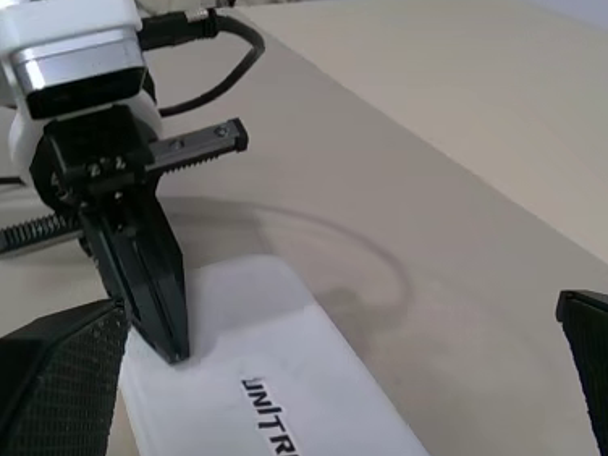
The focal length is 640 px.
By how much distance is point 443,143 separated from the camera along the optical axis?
19.17 inches

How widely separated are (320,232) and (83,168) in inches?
6.28

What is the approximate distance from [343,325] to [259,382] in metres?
0.07

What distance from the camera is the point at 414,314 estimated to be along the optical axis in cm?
30.9

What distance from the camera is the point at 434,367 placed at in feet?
0.91

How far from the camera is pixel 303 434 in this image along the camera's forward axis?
8.79 inches

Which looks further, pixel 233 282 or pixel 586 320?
pixel 233 282

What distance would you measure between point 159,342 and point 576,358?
178mm

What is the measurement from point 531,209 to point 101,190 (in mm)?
280

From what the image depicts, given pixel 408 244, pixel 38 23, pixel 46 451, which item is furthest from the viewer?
pixel 408 244

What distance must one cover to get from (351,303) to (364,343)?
0.03 m

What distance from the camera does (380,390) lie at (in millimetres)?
243

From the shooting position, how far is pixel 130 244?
0.839ft

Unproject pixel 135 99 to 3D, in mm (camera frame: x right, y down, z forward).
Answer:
(-67, -51, 256)

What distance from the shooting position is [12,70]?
0.22 meters

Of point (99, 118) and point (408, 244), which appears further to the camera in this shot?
point (408, 244)

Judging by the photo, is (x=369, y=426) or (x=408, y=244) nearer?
(x=369, y=426)

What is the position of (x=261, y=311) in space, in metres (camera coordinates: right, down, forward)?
(-0.019, 0.037, 0.277)

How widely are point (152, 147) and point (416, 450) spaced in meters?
0.16

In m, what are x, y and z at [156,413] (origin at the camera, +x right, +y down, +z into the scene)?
(-0.054, 0.068, 0.229)

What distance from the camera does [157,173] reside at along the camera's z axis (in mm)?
264

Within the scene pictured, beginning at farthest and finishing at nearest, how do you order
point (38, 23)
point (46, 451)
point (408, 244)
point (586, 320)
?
1. point (408, 244)
2. point (38, 23)
3. point (586, 320)
4. point (46, 451)

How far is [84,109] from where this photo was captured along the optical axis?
0.24m
